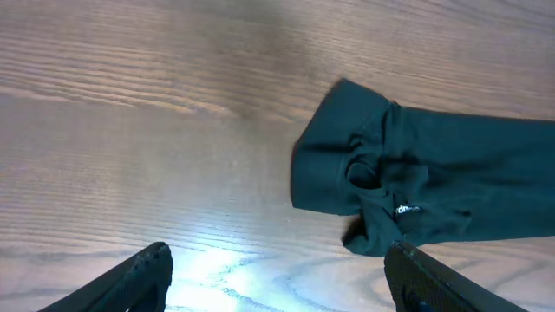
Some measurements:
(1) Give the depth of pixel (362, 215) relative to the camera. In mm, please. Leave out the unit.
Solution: 381
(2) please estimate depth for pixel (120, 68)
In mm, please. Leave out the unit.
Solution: 371
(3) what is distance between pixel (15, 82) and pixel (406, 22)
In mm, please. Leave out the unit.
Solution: 550
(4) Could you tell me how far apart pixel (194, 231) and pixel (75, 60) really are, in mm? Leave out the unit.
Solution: 274
